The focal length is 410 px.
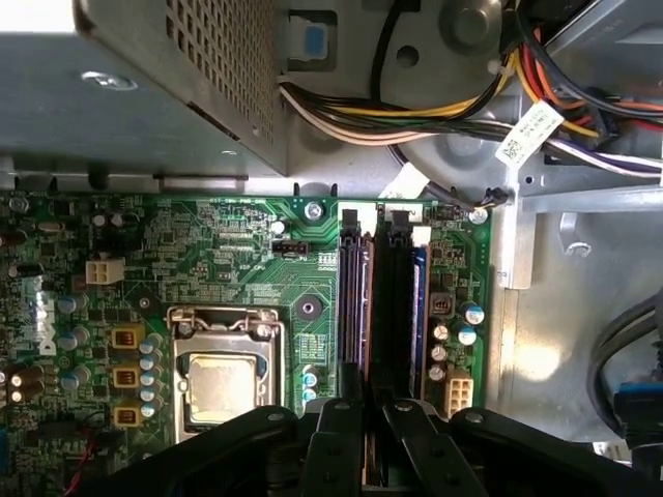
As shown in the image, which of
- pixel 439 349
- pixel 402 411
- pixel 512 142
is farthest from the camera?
pixel 439 349

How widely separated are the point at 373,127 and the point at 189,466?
5.61 inches

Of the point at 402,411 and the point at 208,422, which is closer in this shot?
the point at 402,411

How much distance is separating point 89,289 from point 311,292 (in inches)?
3.99

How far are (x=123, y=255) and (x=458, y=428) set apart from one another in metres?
0.156

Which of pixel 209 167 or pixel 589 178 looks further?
pixel 589 178

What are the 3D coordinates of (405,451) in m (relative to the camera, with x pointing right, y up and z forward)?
(0.016, -0.044, 0.090)

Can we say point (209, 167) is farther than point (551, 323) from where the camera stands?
No

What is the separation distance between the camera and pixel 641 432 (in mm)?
176

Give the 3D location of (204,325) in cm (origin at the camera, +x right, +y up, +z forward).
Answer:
(-5.7, -3.3, 18.3)

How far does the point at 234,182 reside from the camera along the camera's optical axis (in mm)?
185

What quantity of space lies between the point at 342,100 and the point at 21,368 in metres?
0.192

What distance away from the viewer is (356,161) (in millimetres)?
187

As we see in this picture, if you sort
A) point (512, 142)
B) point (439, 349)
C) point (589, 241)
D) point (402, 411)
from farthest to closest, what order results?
point (589, 241) > point (439, 349) > point (512, 142) > point (402, 411)

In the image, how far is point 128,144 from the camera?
10.3cm

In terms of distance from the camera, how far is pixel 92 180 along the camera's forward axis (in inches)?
7.35

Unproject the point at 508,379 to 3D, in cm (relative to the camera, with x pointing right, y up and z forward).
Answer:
(8.8, -6.3, 20.3)

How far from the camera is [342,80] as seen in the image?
0.604 feet

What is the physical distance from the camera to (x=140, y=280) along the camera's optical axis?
7.29 inches

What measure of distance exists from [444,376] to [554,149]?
0.105 m

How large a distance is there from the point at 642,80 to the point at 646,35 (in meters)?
0.046

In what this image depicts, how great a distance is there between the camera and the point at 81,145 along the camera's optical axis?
108 millimetres

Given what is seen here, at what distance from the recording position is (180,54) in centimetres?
6.0
